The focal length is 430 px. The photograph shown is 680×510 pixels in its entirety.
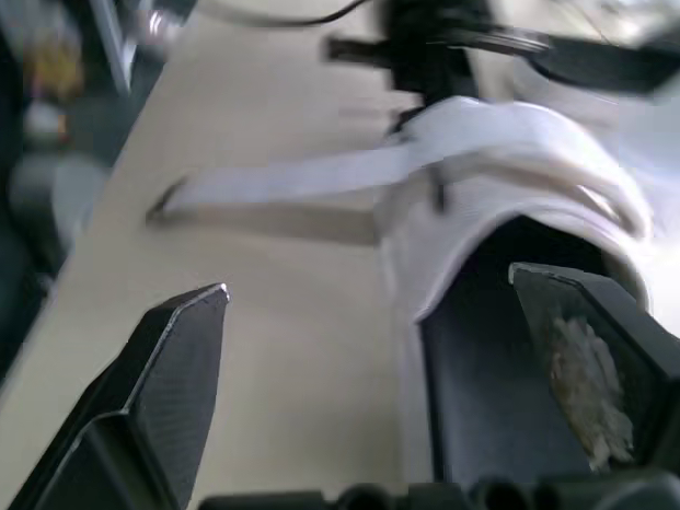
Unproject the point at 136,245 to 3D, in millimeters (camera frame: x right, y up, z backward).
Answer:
(-85, 4, -178)

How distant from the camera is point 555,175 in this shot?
5.90 inches

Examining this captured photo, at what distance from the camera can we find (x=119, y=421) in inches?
2.31

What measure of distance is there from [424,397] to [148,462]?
122 millimetres

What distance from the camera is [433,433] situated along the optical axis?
0.517 ft

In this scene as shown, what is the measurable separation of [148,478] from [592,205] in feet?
0.50

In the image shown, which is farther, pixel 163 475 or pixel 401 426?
pixel 401 426

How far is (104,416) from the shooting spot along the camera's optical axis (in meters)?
0.06

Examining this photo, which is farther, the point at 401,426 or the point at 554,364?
the point at 401,426

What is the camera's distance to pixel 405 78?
0.23 meters

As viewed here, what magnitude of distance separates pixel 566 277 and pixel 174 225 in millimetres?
158

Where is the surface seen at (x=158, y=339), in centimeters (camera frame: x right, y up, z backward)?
(-3.0, -1.4, -7.0)

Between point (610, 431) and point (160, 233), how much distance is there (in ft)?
0.56

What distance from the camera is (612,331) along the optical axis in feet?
0.22

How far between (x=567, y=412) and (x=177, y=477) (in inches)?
2.75

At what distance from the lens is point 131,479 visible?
0.06 m

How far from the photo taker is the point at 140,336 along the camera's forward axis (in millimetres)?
71

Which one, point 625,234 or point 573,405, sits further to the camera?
point 625,234

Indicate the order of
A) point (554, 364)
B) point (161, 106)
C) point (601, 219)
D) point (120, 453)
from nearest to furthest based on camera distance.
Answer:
1. point (120, 453)
2. point (554, 364)
3. point (601, 219)
4. point (161, 106)

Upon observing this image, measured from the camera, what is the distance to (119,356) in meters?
0.07

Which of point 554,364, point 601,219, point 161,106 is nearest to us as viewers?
point 554,364

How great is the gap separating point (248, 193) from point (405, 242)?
3.03 inches

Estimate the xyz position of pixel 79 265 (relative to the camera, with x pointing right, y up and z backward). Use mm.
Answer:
(-104, -4, -169)
